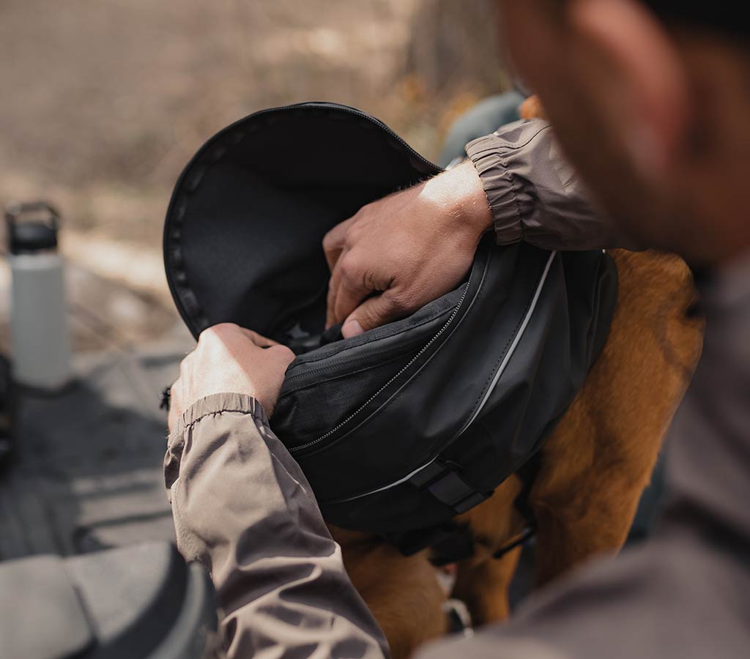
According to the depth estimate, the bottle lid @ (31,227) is 1.82m from the camera.
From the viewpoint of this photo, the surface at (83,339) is 2.29m away.
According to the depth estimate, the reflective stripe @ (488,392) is 0.90m from the camera.
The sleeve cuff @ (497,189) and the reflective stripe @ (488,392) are 0.15m apart.
